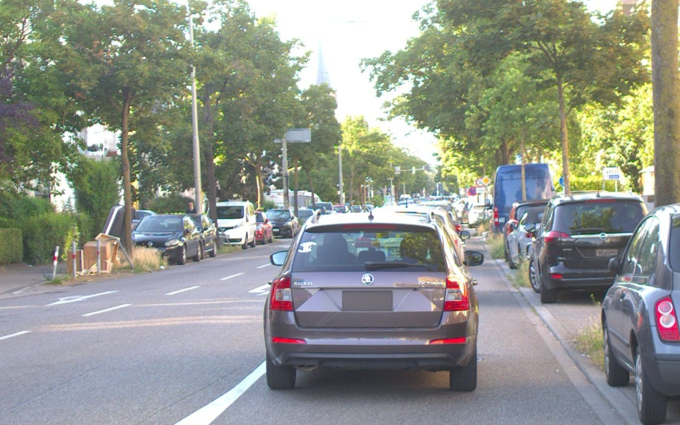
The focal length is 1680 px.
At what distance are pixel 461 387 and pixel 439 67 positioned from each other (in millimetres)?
54080

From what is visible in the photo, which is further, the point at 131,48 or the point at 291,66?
the point at 291,66

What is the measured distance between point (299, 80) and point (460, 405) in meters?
61.6

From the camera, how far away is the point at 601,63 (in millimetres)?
31264

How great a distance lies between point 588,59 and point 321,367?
20168 millimetres

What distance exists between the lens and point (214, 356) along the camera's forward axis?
1687 cm

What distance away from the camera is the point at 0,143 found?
38.6m

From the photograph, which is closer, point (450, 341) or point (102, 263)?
point (450, 341)

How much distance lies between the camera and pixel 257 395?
43.8 feet

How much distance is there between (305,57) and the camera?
76.9 metres

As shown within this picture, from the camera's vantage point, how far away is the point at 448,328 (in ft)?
41.3

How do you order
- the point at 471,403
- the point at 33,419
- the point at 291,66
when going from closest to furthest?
the point at 33,419 < the point at 471,403 < the point at 291,66

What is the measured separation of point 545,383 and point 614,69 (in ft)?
57.8

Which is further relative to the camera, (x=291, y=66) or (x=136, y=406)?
(x=291, y=66)

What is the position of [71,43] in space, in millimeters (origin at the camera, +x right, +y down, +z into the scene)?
(-7012, -4379, 43771)

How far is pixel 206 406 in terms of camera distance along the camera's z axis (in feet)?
42.0

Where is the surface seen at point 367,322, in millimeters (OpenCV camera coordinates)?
(206, 819, 12598)

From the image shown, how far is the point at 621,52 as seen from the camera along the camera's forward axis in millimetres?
30807

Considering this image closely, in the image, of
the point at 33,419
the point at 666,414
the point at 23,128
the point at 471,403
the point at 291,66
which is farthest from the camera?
the point at 291,66

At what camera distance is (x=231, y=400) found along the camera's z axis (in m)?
13.1

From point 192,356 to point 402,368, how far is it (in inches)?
186

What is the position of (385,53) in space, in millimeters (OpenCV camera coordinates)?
(1744, -6109, 64749)

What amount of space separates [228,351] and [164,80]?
90.4 ft
